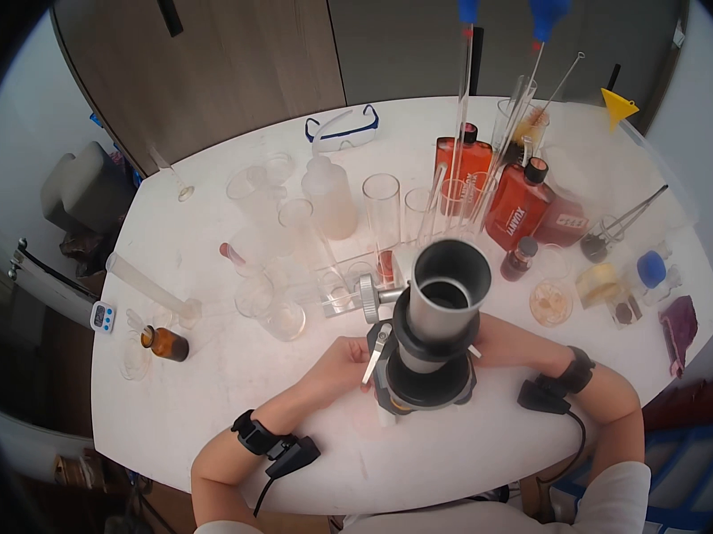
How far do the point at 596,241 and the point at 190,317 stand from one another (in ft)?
2.251

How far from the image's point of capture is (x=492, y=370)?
10.49 inches

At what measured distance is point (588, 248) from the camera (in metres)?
0.327

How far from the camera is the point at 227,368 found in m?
0.336

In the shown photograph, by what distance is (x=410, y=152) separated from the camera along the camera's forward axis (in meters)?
0.513

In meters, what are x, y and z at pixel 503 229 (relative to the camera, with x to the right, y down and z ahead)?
(0.204, -0.054, 0.342)

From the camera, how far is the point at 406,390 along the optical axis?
0.550ft

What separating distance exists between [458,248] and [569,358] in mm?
204

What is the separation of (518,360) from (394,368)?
0.136 metres

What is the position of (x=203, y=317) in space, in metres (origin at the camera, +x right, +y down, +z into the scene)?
(-0.243, 0.079, 0.381)

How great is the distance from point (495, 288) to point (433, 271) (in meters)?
0.091

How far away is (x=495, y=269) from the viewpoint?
0.354 metres

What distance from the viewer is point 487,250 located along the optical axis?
36.8 cm

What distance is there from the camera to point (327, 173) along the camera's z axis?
329 mm

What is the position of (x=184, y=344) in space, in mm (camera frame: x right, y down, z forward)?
(-272, 120, 355)

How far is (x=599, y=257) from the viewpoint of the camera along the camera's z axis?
0.317 meters

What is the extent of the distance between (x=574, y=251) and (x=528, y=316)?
0.495 feet
